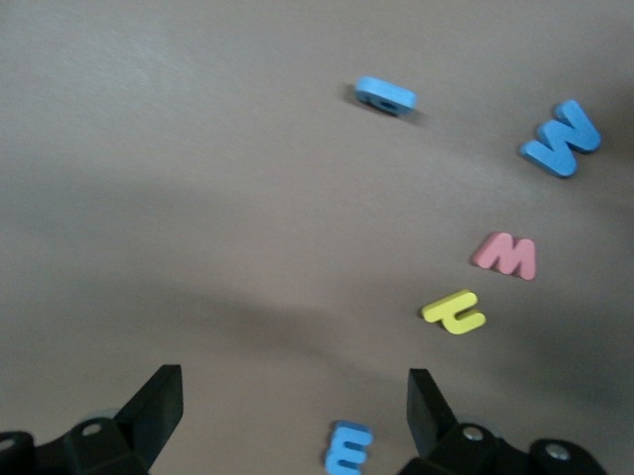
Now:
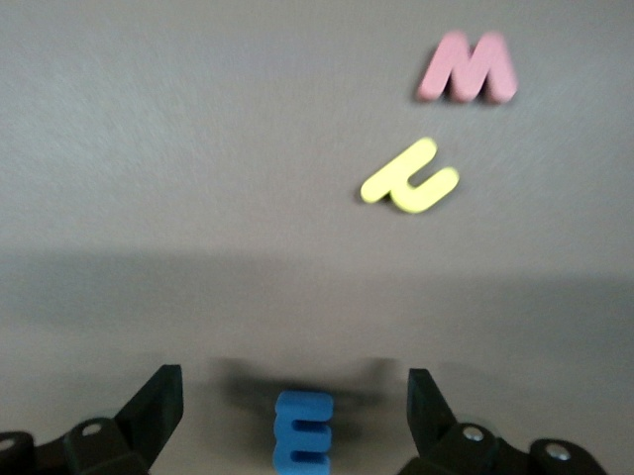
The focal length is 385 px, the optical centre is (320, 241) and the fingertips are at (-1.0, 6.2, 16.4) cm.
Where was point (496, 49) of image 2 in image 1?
[529, 251]
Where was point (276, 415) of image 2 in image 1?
[335, 436]
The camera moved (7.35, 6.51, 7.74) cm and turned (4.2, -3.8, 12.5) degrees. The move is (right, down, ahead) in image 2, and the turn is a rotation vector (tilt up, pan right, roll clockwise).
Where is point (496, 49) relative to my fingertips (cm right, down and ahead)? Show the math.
Same point in image 1: (529, 251)
Lens distortion: small
Corrected for the turn = (529, 251) rotated by (-4.2, 3.8, -12.5) degrees = (563, 230)
Disparity in y = 230 - 49 = 181 px
Pixels from centre = 230 - 241 = -11 px
Depth = (focal length · move down - pixels from centre · move ahead) / disparity = (385 · 6.51 - (-11) · 7.74) / 181 = (2506.35 - (-85.14)) / 181 = 2591.49 / 181 = 14.3 cm
Right of the camera ≈ 6.7 cm
Down from the camera ≈ -7.2 cm
From the fingertips = (right, down, depth) - fingertips = (6.7, -7.2, 14.3) - (-1.0, 6.2, 16.4) = (7.7, -13.4, -2.1) cm
Is that point where the fingertips would close? no
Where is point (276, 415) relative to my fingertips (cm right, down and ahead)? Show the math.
Same point in image 1: (335, 436)
Lens distortion: small
Corrected for the turn = (335, 436) rotated by (-4.2, 3.8, -12.5) degrees = (409, 463)
Disparity in x = 409 - 276 = 133 px
Pixels from centre = 409 - 320 = 89 px
Depth = (focal length · move right - pixels from centre · move ahead) / disparity = (385 · 7.35 - 89 · 7.74) / 133 = (2829.75 - 688.86) / 133 = 2140.89 / 133 = 16.1 cm
Right of the camera = (x - centre x) · depth / focal length = (276 - 320) · 16.1 / 385 = -1.8 cm
Down from the camera = (y - centre y) · depth / focal length = (415 - 241) · 16.1 / 385 = 7.3 cm
From the fingertips = (right, down, depth) - fingertips = (-1.8, 7.3, 16.1) - (-1.0, 6.2, 16.4) = (-0.8, 1.1, -0.3) cm
Is that point where the fingertips would close? maybe
